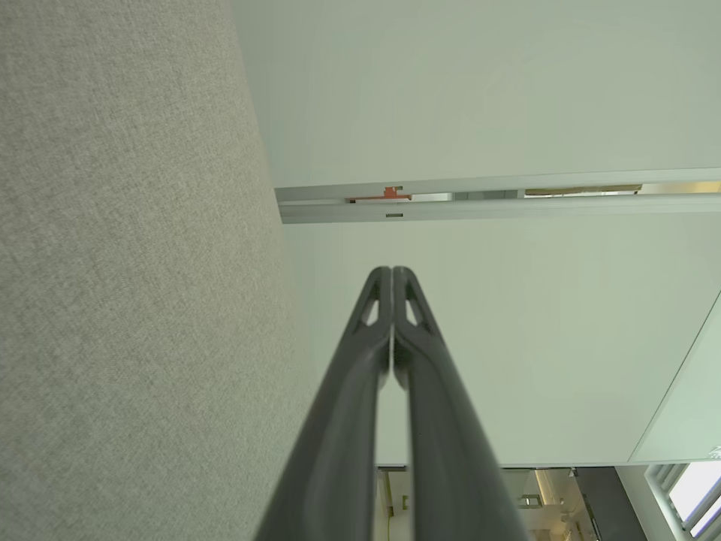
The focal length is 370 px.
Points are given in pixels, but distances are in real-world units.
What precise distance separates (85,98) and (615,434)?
1.358 m

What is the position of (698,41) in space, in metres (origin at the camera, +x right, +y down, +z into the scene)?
(0.543, -0.368, 0.523)

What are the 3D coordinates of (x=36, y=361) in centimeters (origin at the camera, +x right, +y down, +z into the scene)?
(-12.6, 3.5, 14.5)

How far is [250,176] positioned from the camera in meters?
0.335

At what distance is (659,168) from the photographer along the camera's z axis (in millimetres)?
640

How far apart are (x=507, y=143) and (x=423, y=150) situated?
153 millimetres

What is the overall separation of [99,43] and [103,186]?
69 millimetres

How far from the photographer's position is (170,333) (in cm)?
21.8

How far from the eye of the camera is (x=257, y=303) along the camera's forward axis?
1.112 ft

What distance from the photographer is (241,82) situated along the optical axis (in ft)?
1.074

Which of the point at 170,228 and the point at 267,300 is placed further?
the point at 267,300

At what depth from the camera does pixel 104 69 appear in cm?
17.5

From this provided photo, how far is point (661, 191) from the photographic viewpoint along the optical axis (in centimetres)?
65.7

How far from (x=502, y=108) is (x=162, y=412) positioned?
2.159ft

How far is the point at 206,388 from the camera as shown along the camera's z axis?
252 millimetres

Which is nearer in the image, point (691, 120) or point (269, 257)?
point (269, 257)

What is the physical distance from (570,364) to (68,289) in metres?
1.029

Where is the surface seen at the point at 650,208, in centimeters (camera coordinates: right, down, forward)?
(55.7, -11.9, 66.1)

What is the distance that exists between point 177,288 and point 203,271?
1.13 inches

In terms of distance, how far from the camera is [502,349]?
90.3cm

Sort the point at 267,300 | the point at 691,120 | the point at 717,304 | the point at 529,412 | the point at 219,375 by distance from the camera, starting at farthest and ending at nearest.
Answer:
1. the point at 529,412
2. the point at 717,304
3. the point at 691,120
4. the point at 267,300
5. the point at 219,375

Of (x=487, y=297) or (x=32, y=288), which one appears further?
(x=487, y=297)

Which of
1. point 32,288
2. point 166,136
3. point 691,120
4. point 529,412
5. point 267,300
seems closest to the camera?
point 32,288
